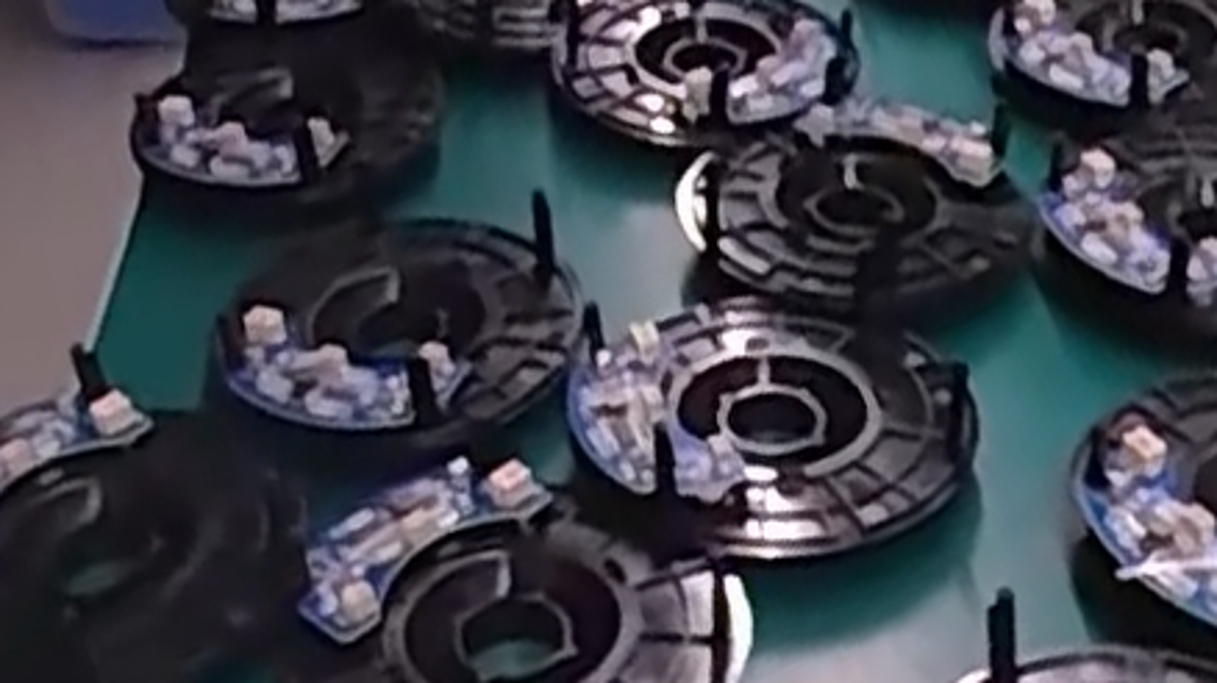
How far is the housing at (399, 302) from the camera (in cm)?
51.0
